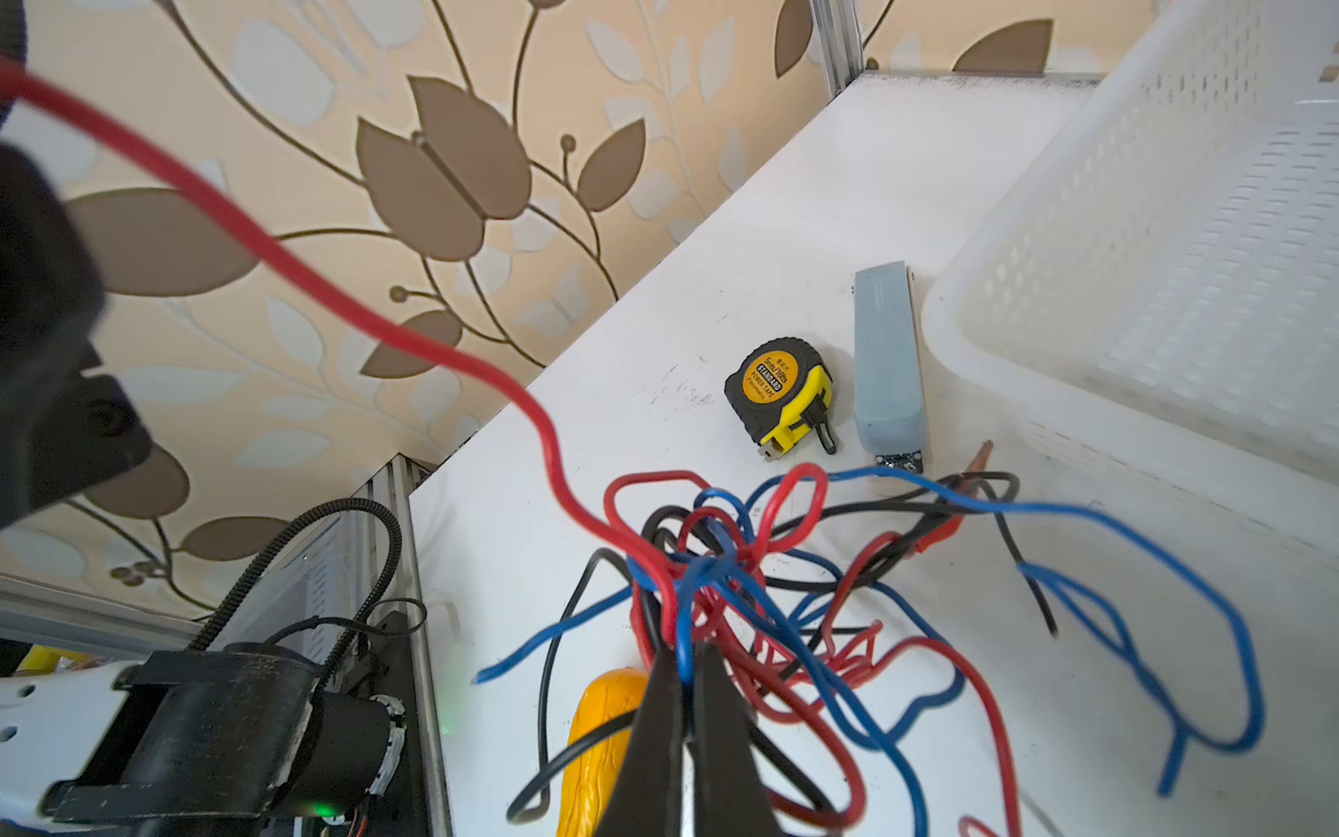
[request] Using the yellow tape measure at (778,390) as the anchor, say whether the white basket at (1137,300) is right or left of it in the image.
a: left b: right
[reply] b
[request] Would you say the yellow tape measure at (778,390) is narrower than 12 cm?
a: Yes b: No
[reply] a
